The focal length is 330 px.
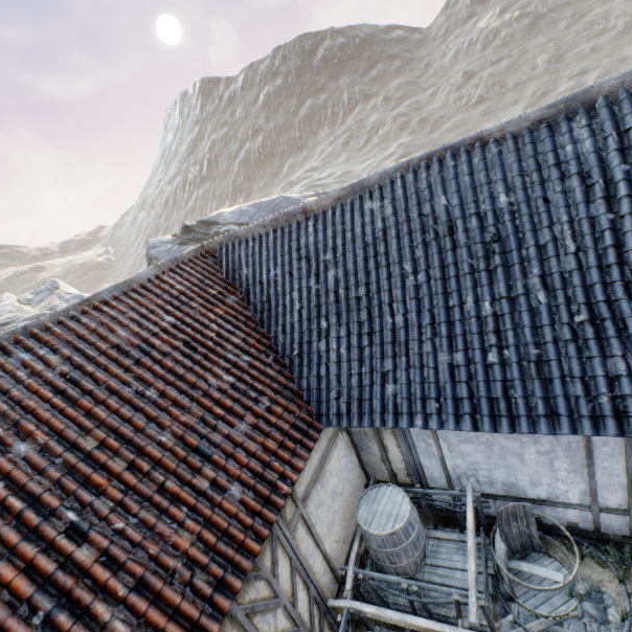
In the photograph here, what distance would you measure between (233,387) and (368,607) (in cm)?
350

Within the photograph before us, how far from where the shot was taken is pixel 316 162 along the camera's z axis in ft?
224

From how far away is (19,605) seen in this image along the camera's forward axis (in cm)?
276

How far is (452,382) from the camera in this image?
4341 mm

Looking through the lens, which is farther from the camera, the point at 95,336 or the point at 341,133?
the point at 341,133

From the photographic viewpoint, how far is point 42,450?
3.64 metres

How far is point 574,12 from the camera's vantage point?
5844cm

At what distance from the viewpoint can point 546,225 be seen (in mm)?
4135

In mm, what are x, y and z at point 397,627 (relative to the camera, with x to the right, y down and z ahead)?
(1225, 4732, 5039)

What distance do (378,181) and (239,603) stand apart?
5.92 m

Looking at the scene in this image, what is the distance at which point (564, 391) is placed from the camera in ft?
12.2

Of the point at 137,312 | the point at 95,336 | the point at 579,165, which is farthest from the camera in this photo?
the point at 137,312

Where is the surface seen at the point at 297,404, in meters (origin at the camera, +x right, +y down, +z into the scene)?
(-0.30, 1.42, 5.32)

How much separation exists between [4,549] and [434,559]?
583 cm

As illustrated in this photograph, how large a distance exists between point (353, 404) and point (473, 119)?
2269 inches

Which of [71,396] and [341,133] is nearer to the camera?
[71,396]

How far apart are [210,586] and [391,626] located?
350 cm

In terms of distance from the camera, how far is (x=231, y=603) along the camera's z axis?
3244mm

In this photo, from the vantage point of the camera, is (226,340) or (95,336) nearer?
(95,336)

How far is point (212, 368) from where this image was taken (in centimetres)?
522

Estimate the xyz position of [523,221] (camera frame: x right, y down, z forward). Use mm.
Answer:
(2602, -1186, 4289)

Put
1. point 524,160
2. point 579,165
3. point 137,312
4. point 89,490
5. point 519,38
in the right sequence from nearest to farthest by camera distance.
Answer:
point 89,490
point 579,165
point 524,160
point 137,312
point 519,38

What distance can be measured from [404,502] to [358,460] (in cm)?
112
